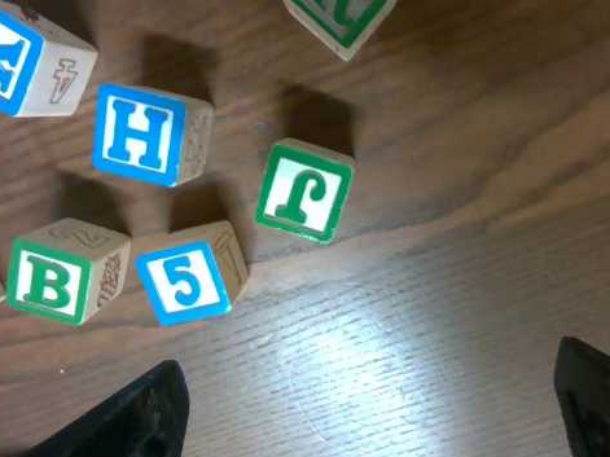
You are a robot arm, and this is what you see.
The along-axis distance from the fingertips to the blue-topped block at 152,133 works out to 7.3 cm.
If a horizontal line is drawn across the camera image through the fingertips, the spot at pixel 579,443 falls below it.
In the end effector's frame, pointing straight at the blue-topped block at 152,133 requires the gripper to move up.
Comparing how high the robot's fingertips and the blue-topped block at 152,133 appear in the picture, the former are lower.
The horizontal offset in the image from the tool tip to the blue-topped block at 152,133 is 7.1 cm to the left.
